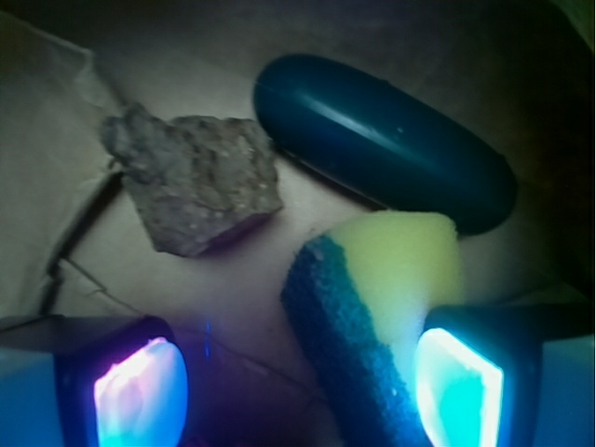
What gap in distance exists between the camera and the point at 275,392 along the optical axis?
0.278 ft

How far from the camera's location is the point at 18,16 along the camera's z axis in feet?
0.245

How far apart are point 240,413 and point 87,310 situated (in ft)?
0.167

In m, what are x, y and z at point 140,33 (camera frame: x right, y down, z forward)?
(-0.038, -0.052, 0.078)

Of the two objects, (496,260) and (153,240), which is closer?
(153,240)

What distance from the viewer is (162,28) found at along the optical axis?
78mm

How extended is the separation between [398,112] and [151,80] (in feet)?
0.209

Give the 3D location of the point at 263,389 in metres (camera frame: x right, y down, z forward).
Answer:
(-0.006, 0.045, 0.084)

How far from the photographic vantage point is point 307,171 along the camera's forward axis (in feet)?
0.278

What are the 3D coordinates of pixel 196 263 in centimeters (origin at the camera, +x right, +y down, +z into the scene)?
(-2.4, 0.9, 8.3)

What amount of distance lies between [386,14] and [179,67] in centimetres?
5.4

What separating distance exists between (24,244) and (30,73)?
0.153 feet

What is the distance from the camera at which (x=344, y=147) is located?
0.227ft

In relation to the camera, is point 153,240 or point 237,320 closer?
point 153,240

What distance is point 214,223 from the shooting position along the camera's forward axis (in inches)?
2.33

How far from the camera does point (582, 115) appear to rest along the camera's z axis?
0.064 meters

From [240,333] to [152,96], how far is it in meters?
0.069

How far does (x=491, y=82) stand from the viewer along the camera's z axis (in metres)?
0.070

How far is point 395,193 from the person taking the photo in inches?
2.88
